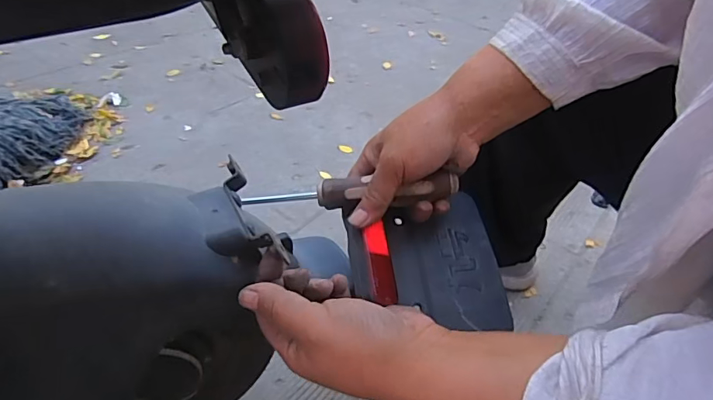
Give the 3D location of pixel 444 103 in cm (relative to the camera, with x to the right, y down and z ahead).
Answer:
(6.7, -7.4, 36.7)

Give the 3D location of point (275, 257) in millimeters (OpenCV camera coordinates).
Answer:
(-54, 38, 321)

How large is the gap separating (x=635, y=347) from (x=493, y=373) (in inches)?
2.80

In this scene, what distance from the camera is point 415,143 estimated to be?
1.186 feet

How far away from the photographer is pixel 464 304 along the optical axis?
1.311 ft

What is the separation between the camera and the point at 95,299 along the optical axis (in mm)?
259

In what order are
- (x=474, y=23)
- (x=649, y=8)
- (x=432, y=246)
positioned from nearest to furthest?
(x=649, y=8)
(x=432, y=246)
(x=474, y=23)

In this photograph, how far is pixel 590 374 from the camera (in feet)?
0.785

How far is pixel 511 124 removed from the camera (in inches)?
15.22

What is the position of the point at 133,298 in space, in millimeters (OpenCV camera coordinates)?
(-125, 56, 272)

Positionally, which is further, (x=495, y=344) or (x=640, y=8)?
(x=640, y=8)

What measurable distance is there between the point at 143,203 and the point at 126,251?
0.126 feet

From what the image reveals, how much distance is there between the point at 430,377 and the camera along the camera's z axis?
26.0 centimetres

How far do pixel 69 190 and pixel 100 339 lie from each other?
0.283ft

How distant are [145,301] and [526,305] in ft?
2.066

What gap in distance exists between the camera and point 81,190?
28.1cm

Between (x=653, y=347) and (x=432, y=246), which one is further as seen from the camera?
(x=432, y=246)

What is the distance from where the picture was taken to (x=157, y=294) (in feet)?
0.920

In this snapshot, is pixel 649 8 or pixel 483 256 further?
pixel 483 256

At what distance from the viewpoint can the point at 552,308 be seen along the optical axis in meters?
0.757

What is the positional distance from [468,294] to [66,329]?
0.288 metres

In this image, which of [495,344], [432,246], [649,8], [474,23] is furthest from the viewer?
[474,23]

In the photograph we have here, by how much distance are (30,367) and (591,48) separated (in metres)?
0.400
